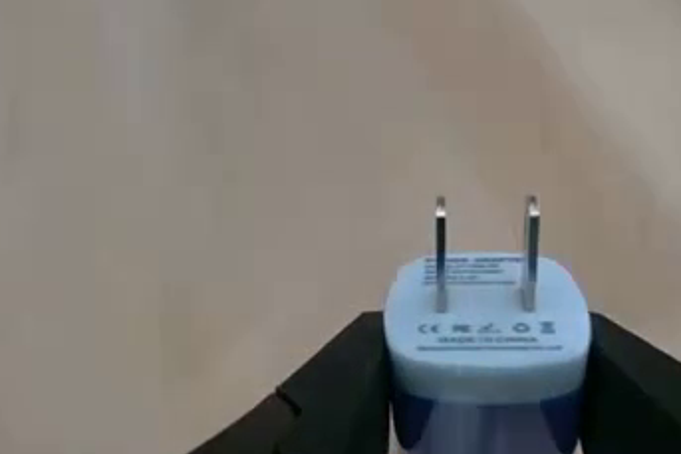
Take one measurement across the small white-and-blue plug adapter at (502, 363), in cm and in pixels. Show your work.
Physical size ≈ 2.6 cm
Opposite edges: (392, 363), (586, 363)
Apparent size = 586 - 392 = 194 px
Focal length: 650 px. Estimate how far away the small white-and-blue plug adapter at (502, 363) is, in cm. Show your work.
Depth = focal length · physical size / apparent size = 650 · 2.6 / 194 = 8.7 cm
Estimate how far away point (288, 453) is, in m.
0.061
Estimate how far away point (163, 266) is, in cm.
16.6
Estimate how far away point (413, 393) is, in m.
0.087
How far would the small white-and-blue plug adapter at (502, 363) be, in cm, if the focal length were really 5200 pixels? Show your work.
Depth = focal length · physical size / apparent size = 5200 · 2.6 / 194 = 69.7 cm
